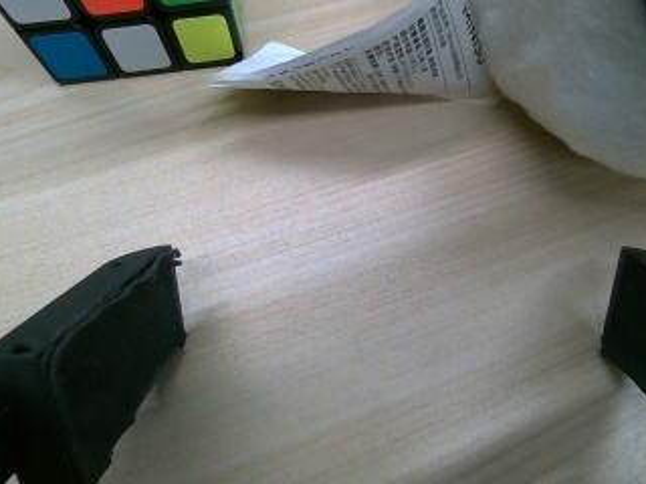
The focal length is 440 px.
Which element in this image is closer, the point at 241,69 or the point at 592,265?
the point at 592,265

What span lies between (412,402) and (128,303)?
0.191 ft

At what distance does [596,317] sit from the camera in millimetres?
95

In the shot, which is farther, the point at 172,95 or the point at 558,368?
the point at 172,95

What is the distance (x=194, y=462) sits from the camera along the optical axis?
0.089 metres

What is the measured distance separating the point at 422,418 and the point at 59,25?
132mm

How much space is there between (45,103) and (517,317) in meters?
0.143

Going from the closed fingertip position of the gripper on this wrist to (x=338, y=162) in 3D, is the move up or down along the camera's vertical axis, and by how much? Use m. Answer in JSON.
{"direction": "up", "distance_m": 0.029}

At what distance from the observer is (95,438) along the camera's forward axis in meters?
0.063

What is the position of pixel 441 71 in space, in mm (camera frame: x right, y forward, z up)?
(31, 112, 45)

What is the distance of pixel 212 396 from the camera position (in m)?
0.094

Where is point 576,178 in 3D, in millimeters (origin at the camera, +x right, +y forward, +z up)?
(67, 111, 17)

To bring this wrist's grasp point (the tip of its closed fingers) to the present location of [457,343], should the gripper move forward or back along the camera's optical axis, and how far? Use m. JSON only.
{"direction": "back", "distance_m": 0.018}

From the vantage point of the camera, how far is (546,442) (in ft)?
0.279

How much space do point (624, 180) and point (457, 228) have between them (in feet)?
0.159

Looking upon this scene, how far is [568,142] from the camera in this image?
9.6cm

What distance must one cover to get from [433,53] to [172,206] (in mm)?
76

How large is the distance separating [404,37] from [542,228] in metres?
0.057

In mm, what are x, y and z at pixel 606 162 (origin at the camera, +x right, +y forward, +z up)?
(62, 92, 18)

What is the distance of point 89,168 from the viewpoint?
0.401 feet

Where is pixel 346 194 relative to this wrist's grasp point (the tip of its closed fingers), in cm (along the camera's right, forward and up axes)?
(-1.2, 0.1, 2.0)

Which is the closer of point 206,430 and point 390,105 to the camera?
point 206,430

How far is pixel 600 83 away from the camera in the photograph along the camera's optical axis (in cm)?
8.0

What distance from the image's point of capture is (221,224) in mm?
112

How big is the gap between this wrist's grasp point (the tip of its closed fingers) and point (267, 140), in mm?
50
